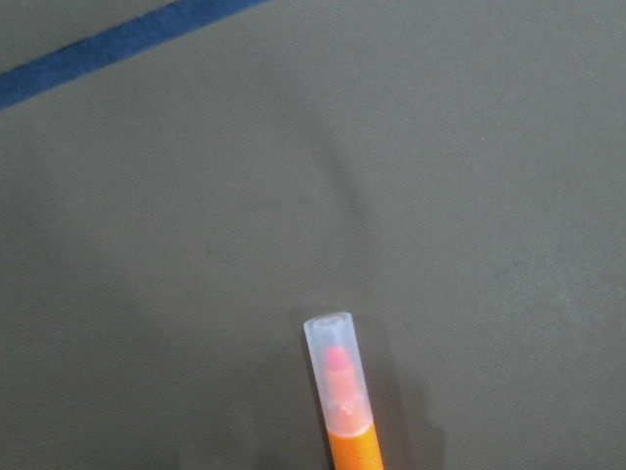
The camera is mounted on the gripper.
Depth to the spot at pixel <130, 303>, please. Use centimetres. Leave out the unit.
14.9
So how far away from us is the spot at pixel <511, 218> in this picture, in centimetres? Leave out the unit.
15.3
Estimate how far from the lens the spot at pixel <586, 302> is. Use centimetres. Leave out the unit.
15.6
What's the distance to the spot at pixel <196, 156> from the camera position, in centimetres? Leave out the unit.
14.7
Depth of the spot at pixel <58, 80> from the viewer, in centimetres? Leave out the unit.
14.3
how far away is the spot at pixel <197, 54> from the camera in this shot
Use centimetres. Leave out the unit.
14.4
